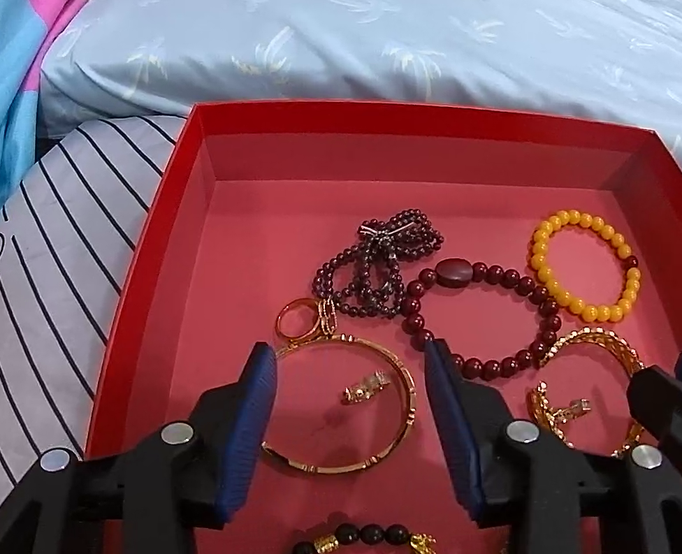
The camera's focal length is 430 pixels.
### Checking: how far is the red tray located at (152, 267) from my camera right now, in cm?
About 14.1 centimeters from the camera.

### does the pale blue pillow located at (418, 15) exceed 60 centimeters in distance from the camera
Nope.

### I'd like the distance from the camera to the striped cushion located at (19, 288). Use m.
Roughly 0.174 meters from the viewpoint.

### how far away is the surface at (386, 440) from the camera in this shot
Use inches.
The depth is 5.7 inches.

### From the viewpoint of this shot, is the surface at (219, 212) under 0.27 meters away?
Yep.

